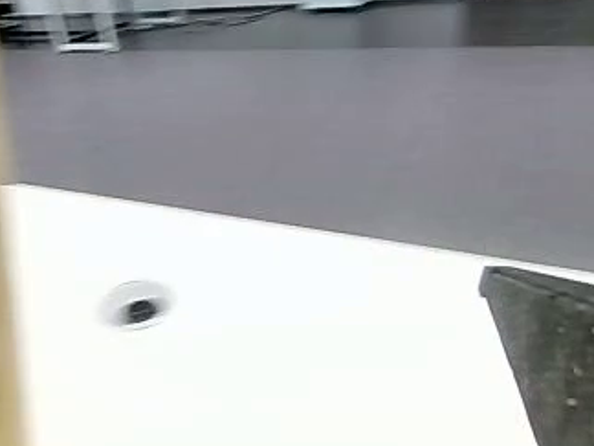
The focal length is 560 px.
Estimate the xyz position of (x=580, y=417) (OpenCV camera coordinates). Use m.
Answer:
(0.036, 0.025, 0.077)

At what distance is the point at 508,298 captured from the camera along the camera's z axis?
9.4cm

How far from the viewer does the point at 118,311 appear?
35.8 centimetres

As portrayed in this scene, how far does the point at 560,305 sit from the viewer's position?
0.081 meters

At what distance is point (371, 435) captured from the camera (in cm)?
27.4

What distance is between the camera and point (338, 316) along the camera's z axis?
0.352 meters

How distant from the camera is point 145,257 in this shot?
0.415 meters

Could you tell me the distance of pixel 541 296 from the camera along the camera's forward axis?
0.281 ft

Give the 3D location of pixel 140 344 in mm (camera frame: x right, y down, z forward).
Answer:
(-97, 75, 331)

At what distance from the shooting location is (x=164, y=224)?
46.1 centimetres

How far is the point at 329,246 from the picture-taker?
422 mm
